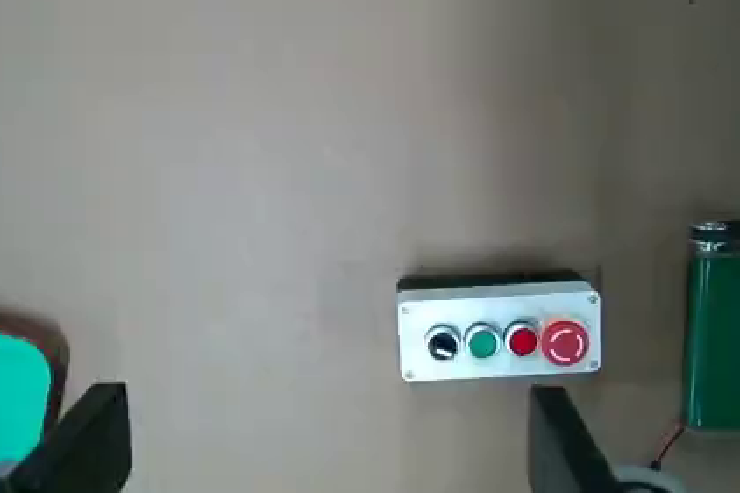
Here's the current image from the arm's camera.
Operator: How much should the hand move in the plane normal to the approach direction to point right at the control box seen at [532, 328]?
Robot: It's 13.6 cm right and 12.6 cm down.
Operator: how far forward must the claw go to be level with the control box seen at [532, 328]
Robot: That'd be 39.5 cm.
